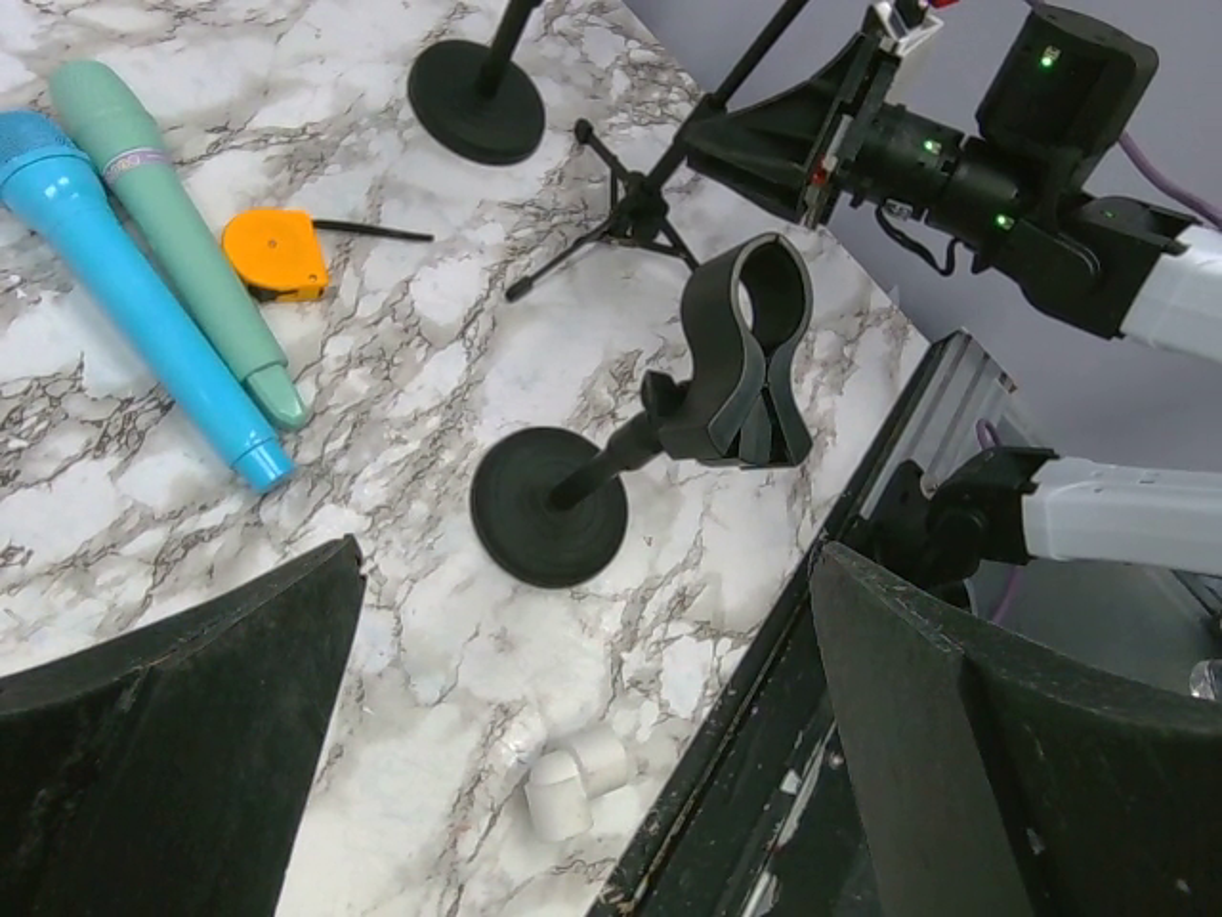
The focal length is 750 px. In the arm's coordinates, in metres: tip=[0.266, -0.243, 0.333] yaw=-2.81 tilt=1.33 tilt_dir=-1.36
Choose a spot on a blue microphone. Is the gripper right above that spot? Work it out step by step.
Blue microphone: at (52, 190)
Spot straight below the gripper: (344, 718)
Gap right in the image ≈ -0.190 m
Gap up in the image ≈ 0.246 m
Image right, in the arm's axes = (cos(yaw), sin(yaw)) = (cos(-2.81), sin(-2.81)) = (-0.946, -0.326)
Image up, in the arm's axes = (-sin(yaw), cos(yaw)) = (0.326, -0.946)
Move = gap right * image right + gap up * image up = -0.190 * (-0.946, -0.326) + 0.246 * (0.326, -0.946) = (0.260, -0.171) m
Goal = tip + move = (0.266, -0.243) + (0.260, -0.171) = (0.526, -0.414) m
Length of the move = sqrt(0.260^2 + (-0.171)^2) = 0.311 m
Lined up (within 0.02 m)? 0.311 >= 0.02, so no
